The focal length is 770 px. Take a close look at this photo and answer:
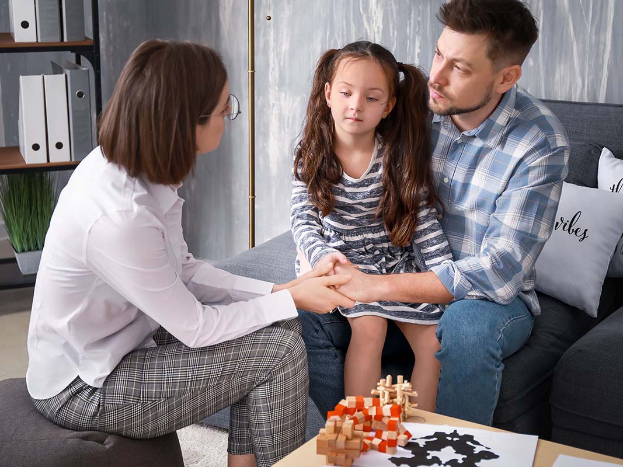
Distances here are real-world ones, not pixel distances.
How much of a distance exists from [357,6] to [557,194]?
1383 mm

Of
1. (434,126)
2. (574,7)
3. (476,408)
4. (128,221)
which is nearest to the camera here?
(128,221)

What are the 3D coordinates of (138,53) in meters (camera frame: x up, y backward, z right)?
(0.34, -1.45, -0.32)

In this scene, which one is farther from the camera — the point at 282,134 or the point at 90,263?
the point at 282,134

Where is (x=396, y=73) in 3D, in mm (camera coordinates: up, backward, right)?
(395, -1904, 209)

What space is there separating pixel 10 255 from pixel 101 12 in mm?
1171

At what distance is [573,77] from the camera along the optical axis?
2.49 meters

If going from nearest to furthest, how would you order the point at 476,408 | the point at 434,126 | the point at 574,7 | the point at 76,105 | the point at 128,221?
the point at 128,221, the point at 476,408, the point at 434,126, the point at 574,7, the point at 76,105

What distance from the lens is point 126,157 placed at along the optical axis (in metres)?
1.41

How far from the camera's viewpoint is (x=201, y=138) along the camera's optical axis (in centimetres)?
150

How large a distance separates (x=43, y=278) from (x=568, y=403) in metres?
1.15

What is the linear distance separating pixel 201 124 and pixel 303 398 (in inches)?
23.0

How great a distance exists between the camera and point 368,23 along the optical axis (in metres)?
2.86

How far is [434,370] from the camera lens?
1.77 m

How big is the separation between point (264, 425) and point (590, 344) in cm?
77

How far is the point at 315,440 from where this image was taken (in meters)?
1.26

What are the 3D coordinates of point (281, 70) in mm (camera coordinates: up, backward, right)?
(662, -3139, -123)

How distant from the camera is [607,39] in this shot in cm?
240

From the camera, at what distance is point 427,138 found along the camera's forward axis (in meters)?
1.96

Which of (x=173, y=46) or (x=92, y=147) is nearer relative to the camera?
(x=173, y=46)

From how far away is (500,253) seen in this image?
5.69ft

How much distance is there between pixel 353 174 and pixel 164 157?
0.64 meters

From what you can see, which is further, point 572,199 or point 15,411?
point 572,199
